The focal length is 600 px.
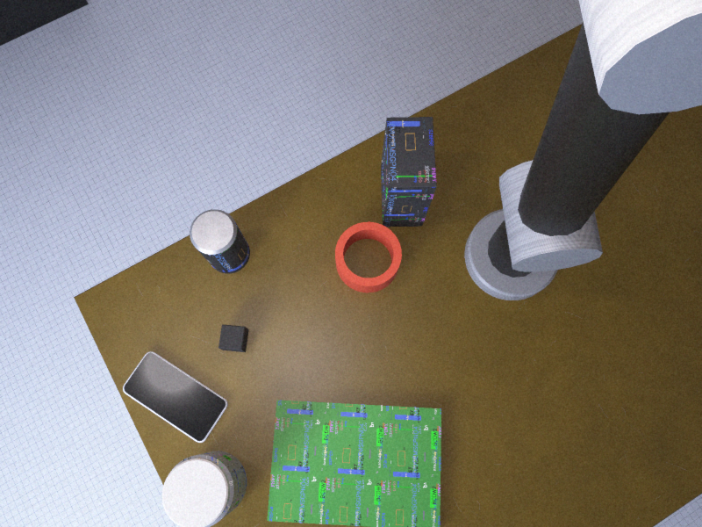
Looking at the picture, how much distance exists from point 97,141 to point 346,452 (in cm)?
129.6

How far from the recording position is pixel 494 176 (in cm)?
98.1

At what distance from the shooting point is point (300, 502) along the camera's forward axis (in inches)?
33.18

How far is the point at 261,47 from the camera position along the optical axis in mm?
1810

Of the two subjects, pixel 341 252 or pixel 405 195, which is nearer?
pixel 405 195

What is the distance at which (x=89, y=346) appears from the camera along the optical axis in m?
1.583

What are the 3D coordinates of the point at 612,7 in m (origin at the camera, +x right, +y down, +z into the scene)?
(0.138, -0.134, 0.313)

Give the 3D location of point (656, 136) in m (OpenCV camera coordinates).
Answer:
(0.512, -0.212, 1.000)

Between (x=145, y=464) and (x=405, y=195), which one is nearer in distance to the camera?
(x=405, y=195)

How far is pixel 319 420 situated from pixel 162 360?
0.830 ft

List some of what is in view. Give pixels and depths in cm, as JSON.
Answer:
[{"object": "can", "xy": [219, 241], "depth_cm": 82.6}, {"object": "book", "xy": [355, 465], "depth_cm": 85.6}]

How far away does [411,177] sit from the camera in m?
0.798

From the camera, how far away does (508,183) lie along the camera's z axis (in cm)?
74.8

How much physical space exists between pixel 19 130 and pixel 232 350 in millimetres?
1263

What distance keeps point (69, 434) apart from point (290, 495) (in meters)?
0.936

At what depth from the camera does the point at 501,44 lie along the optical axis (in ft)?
5.949

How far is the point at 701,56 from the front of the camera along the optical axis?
313 mm

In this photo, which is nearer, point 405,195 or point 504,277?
point 405,195
